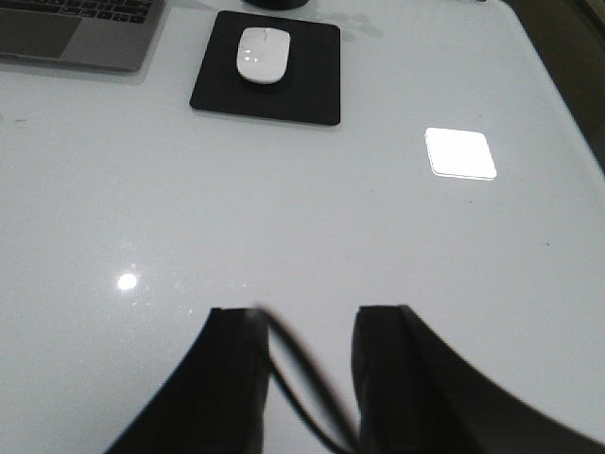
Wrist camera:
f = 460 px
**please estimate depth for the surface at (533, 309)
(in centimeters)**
The depth is 39.1 cm.

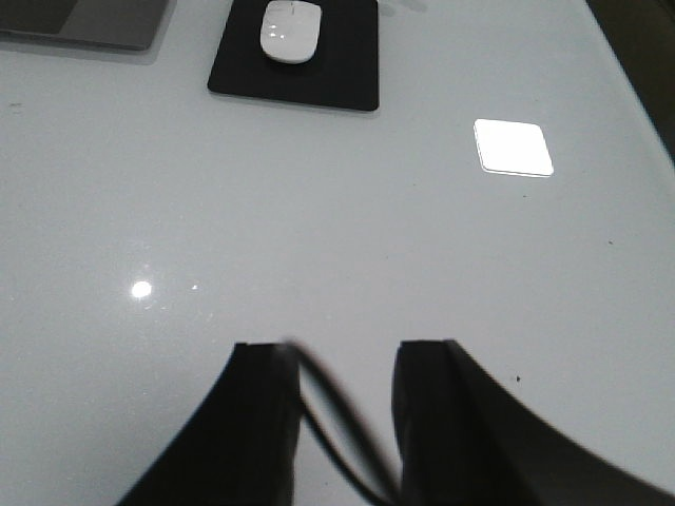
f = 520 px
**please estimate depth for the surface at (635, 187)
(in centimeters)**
The depth is 48.3 cm.

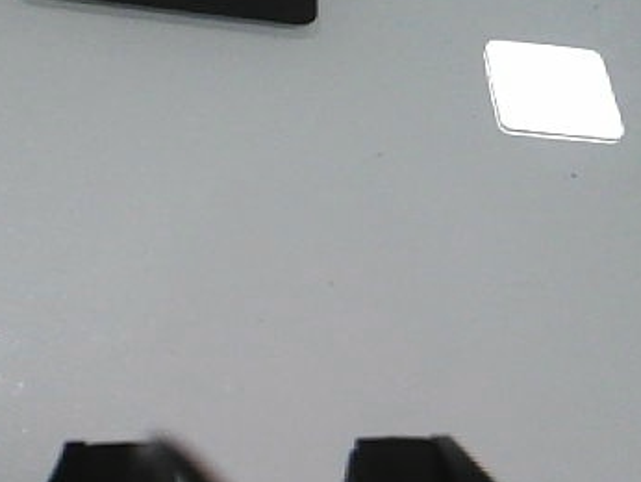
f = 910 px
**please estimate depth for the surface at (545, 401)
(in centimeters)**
The depth is 38.5 cm.

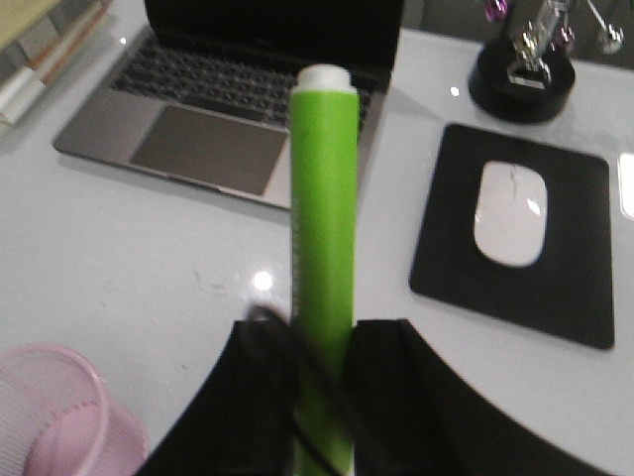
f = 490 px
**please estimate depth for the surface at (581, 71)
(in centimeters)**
The depth is 58.0 cm.

